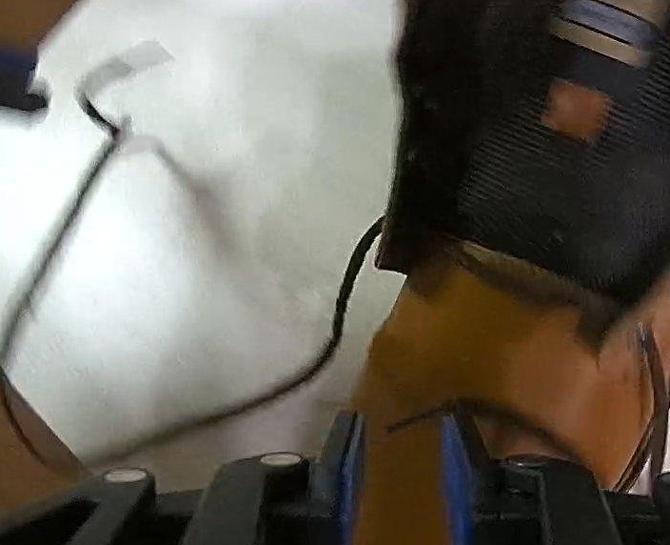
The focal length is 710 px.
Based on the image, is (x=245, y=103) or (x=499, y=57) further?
(x=245, y=103)

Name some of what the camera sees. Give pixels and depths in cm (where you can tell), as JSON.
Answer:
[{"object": "boot", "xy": [587, 116], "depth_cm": 18.9}, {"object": "lace", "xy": [73, 212]}]

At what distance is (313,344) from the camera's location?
320 mm

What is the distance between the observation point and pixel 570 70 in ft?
0.618

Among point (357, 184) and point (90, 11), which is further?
point (90, 11)

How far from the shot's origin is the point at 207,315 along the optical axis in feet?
1.126

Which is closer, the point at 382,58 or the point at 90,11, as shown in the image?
the point at 382,58

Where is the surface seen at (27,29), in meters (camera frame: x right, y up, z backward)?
(-0.797, 0.613, -1.597)

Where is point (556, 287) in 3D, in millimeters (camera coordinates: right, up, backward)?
(67, -4, -206)

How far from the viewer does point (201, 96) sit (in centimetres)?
39.3

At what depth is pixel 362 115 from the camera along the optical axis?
1.158 feet

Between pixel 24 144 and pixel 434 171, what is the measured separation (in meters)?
0.329

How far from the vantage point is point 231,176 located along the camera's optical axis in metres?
0.367

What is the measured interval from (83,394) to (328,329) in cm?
14.0

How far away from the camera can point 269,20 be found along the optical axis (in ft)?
1.303

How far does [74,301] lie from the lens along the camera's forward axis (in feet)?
1.227

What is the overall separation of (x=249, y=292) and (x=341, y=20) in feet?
0.534
